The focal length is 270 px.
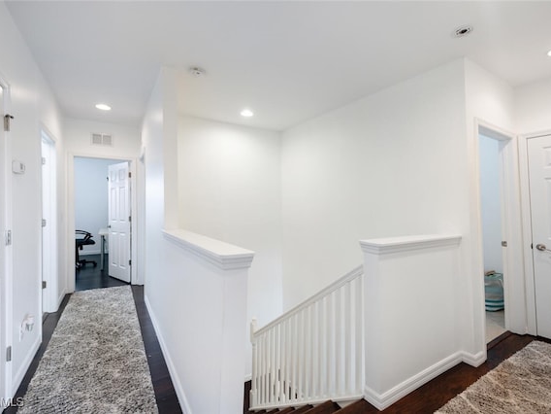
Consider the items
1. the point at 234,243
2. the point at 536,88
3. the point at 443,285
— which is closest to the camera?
the point at 443,285

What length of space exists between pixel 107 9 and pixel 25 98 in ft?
3.58

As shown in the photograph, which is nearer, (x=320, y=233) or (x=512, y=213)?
(x=512, y=213)

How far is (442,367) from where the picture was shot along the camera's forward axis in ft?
7.20

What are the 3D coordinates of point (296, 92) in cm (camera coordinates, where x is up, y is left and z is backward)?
(128, -23, -307)

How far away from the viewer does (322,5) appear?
1.72 metres

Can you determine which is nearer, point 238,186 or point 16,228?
point 16,228

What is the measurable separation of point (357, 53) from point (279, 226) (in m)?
2.93

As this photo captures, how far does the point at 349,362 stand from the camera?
201 cm

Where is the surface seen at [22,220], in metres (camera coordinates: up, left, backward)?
(-0.10, 1.95, -2.04)

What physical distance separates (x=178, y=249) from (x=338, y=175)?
235 centimetres

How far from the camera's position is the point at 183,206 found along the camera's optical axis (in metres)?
3.83

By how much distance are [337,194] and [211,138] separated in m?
2.00

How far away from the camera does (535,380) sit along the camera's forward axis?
2.11 m

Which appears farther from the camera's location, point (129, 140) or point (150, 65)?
point (129, 140)

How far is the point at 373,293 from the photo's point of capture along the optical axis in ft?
6.09

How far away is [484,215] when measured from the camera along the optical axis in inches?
165

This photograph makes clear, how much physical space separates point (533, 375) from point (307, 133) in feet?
11.3

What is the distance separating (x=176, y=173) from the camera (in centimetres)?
249

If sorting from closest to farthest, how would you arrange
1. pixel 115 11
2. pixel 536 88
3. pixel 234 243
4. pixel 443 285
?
1. pixel 115 11
2. pixel 443 285
3. pixel 536 88
4. pixel 234 243

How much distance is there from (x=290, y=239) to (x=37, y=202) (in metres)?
3.22

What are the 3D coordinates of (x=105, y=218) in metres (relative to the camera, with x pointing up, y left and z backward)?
(-0.29, 4.52, -7.06)

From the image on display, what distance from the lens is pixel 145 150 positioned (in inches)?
143
